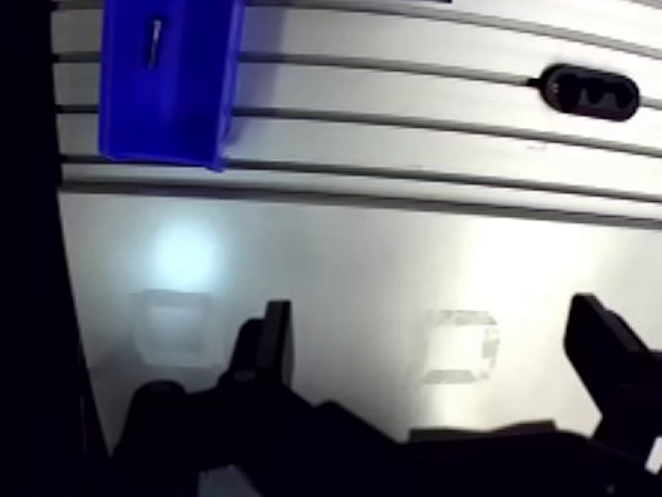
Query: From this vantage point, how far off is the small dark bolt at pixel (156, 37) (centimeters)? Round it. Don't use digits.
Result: forty-five centimetres
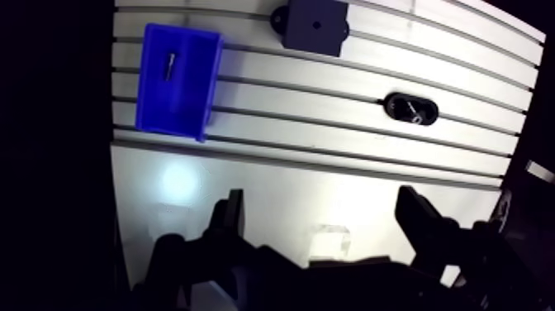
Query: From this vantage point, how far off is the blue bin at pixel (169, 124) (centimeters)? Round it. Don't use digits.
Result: forty-eight centimetres
